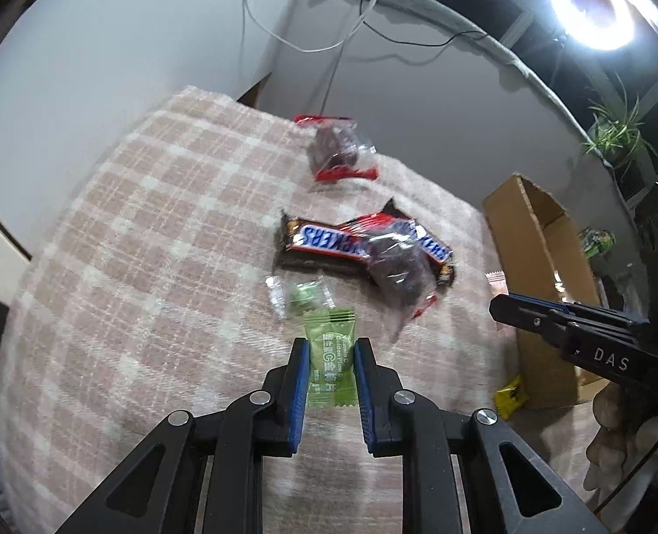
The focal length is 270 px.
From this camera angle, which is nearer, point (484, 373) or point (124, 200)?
point (124, 200)

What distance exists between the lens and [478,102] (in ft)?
1.56

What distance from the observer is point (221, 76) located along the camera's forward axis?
312mm

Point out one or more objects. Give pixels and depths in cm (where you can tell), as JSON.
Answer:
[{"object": "bright lamp", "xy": [601, 11]}, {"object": "pink plaid cloth", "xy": [139, 247], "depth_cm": 13.8}, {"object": "potted plant", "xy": [614, 130]}, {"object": "clear-wrapped green candy", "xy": [303, 294]}, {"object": "open cardboard box", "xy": [534, 257], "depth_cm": 20.7}, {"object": "yellow candy packet", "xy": [510, 395], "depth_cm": 17.7}]

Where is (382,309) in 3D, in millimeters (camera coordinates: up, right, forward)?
(-29, 36, 180)

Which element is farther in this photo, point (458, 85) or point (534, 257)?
point (458, 85)

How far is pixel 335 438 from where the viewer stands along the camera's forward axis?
130 mm

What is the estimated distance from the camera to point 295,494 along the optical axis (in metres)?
0.11

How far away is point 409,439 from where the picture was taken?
2.40 inches

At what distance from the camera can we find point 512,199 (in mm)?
240

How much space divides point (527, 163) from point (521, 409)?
668mm

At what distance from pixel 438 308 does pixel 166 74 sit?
0.34 metres

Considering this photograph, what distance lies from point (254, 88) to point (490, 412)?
2.395 feet

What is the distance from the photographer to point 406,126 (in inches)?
23.25

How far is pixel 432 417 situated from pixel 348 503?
4.14 inches

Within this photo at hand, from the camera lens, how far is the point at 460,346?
0.19 m

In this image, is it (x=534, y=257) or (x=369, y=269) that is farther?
(x=534, y=257)

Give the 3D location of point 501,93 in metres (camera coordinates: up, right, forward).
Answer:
(0.405, 0.392, 0.432)
